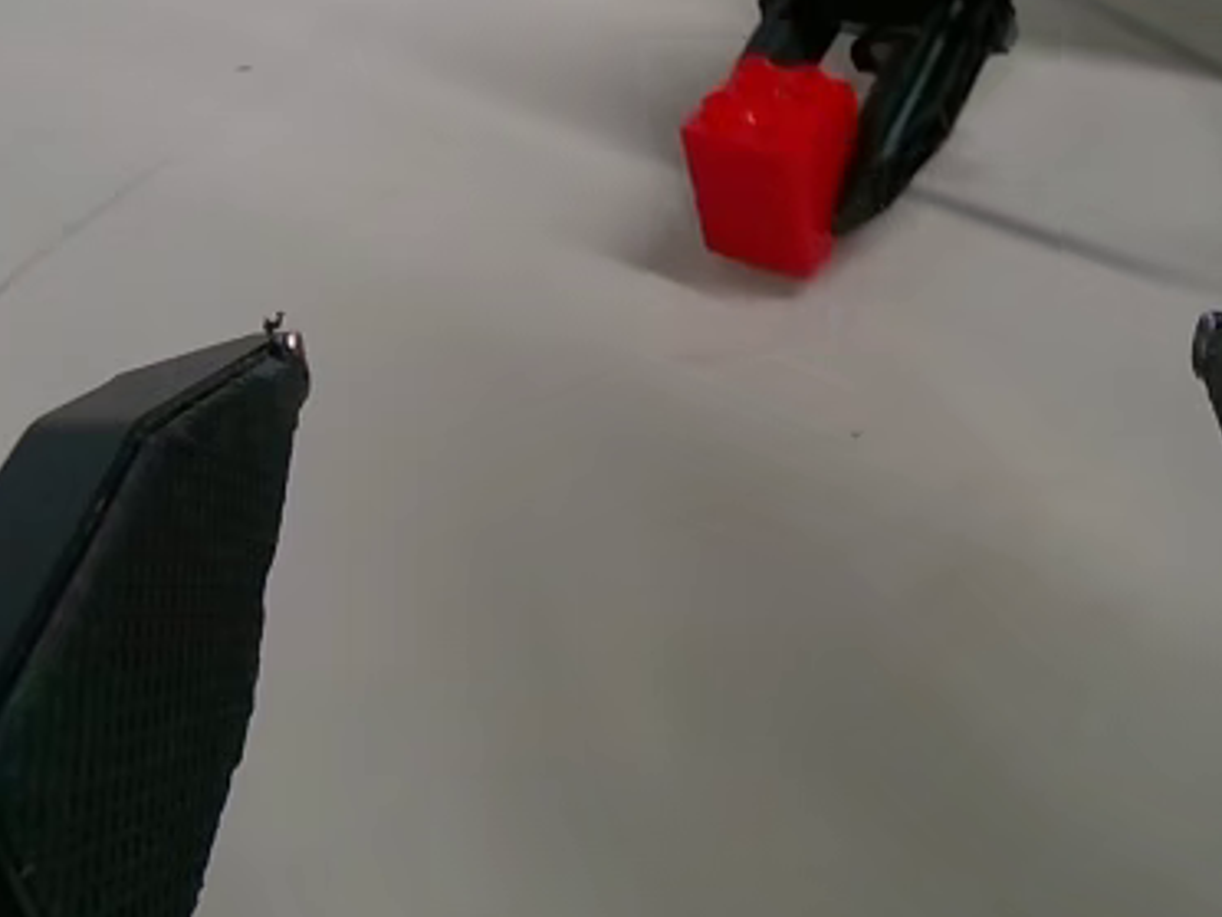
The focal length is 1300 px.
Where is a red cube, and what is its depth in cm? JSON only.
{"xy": [767, 165], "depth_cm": 29.3}
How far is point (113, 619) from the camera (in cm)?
6.7
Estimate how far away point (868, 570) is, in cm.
24.4
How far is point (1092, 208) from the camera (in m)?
0.33
